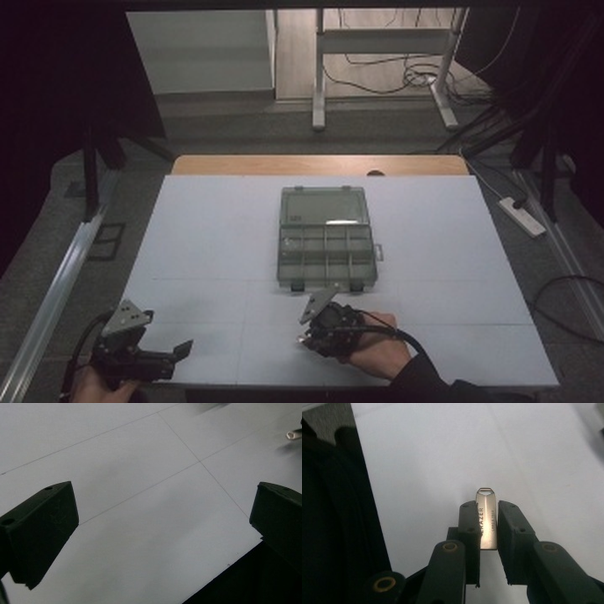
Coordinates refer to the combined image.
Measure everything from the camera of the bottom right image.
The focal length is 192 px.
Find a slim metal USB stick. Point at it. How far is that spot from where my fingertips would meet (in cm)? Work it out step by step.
Where the fingertips would meet: at (485, 519), depth ≈ 11.2 cm
Slim metal USB stick: at (486, 518), depth ≈ 9.5 cm
Forward = object depth − fingertip depth = 9.5 − 11.2 = -1.7 cm
Right of the fingertips ≈ -0.1 cm
Down from the fingertips ≈ -0.1 cm
Straight-line distance = √(forward² + right² + down²) = √((-1.7)² + (-0.1)² + (-0.1)²) = 1.7 cm
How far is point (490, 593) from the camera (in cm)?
12.4
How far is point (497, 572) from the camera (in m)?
0.126
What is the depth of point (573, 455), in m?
0.143
